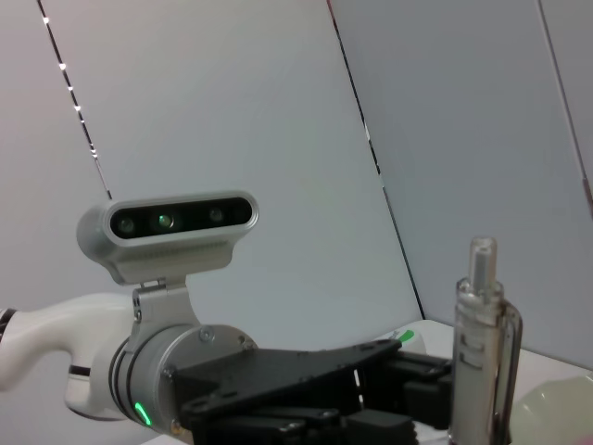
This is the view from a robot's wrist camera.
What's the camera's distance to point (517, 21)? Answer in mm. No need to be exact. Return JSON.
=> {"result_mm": 539}
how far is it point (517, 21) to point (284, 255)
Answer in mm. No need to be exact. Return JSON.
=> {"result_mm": 463}
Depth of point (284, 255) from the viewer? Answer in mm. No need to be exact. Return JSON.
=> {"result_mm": 859}
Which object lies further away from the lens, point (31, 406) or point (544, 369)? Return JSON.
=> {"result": "point (31, 406)"}
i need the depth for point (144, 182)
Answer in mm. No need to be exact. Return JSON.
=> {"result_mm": 800}
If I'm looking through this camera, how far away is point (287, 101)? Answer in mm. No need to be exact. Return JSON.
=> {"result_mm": 857}
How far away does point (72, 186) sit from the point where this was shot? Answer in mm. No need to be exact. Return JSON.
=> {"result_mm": 775}
